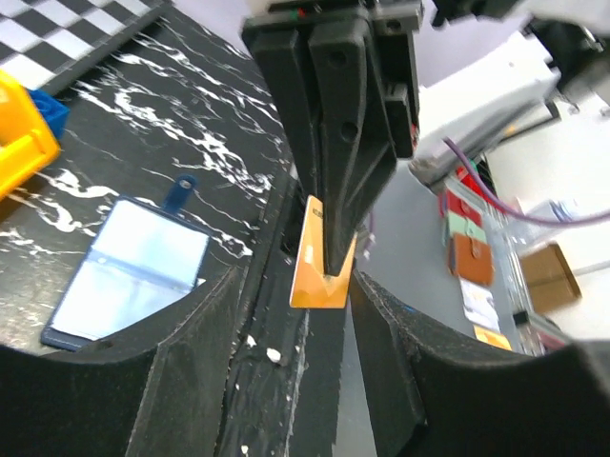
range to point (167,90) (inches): 19.5
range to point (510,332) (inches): 26.0
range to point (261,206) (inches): 19.0
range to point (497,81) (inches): 15.7
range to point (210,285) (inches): 4.7
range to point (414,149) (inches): 8.5
